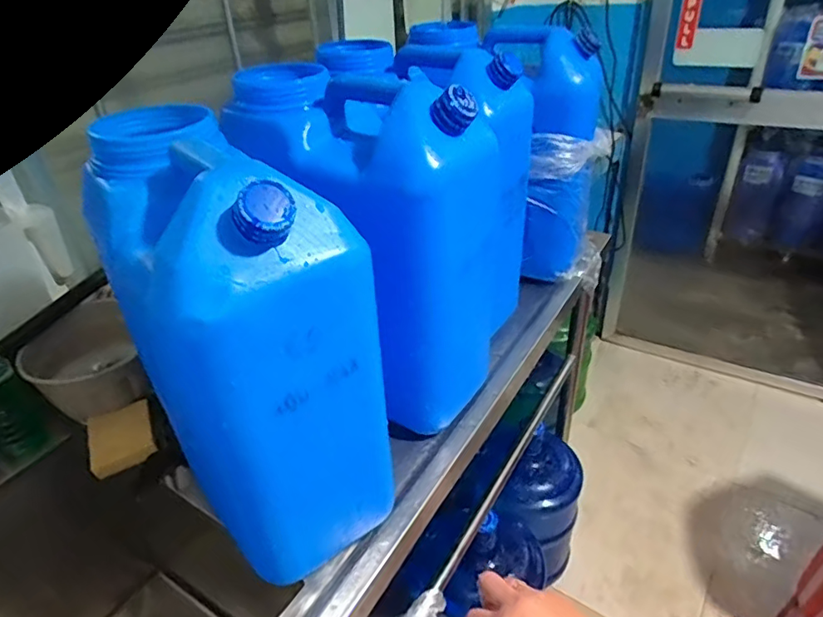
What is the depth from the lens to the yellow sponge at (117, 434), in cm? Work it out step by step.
Opposite edges: (88, 452), (152, 428)
Actual size across the line of sight ≈ 9.0 cm
Size in the image = sqrt((152 - 88)^2 + (452 - 428)^2) = 68 px
Focal length ≈ 540 px
Depth = focal length * actual size / size in the image = 540 * 9.0 / 68 = 71.5 cm
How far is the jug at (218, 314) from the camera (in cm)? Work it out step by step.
Opposite edges: (163, 103), (346, 548)
Actual size across the line of sight ≈ 46.5 cm
Size in the image = sqrt((346 - 163)^2 + (548 - 103)^2) = 481 px
Depth = focal length * actual size / size in the image = 540 * 46.5 / 481 = 52.2 cm
